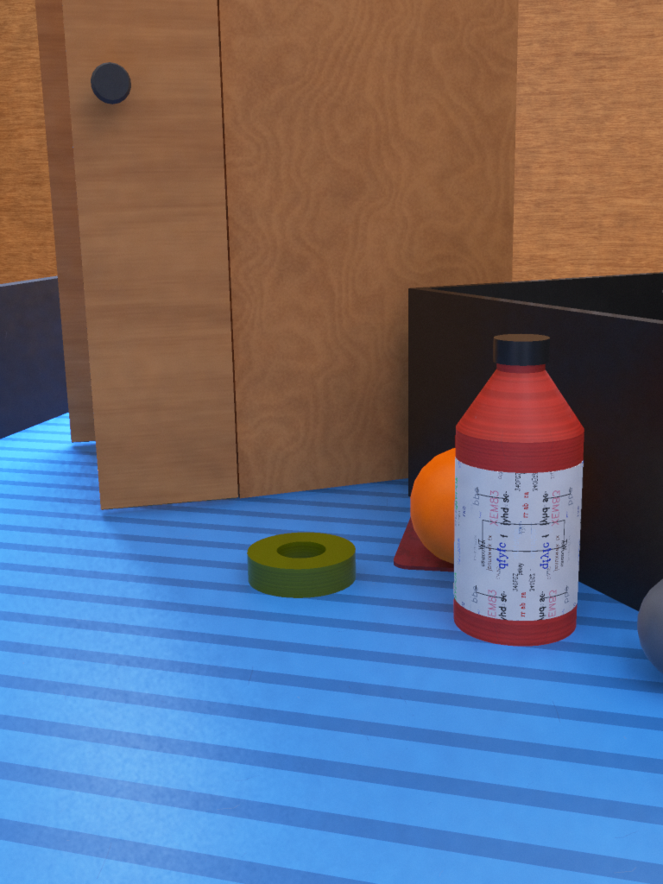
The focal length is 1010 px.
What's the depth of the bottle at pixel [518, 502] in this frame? 53.1 centimeters
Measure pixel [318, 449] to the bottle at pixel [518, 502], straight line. 32.6 centimeters
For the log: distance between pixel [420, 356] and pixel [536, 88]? 357.2 centimeters
